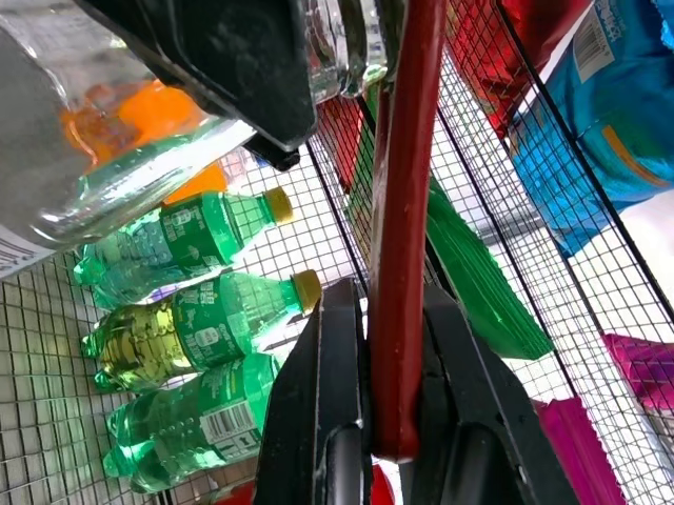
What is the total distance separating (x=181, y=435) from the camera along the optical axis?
10.52 inches

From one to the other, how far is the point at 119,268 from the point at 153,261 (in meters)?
0.033

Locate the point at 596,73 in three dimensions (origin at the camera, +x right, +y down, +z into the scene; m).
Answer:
(0.189, -0.129, 0.293)

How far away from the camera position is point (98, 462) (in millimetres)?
265

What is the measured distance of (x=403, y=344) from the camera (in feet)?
0.207

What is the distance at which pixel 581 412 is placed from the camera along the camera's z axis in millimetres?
149

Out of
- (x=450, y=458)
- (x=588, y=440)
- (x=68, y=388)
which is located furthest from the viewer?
(x=68, y=388)

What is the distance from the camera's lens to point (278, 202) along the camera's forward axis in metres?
0.355

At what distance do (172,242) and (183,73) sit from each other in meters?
0.289

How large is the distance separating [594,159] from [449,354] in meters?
0.307

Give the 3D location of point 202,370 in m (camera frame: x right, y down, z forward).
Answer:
(-0.093, 0.085, 0.300)

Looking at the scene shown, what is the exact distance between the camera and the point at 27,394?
0.228 meters

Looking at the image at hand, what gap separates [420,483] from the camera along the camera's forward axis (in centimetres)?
6.5

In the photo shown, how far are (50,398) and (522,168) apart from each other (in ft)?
1.418

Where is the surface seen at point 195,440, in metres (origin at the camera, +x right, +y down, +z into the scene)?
(-0.087, 0.120, 0.264)

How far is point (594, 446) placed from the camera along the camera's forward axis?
0.145 m

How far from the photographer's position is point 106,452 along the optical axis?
0.278 m

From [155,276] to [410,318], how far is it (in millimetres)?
304

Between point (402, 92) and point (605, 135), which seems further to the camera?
point (605, 135)

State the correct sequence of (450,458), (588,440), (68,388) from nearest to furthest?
(450,458)
(588,440)
(68,388)

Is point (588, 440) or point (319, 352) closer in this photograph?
point (319, 352)

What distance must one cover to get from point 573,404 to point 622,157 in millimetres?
214

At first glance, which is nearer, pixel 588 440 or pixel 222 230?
pixel 588 440
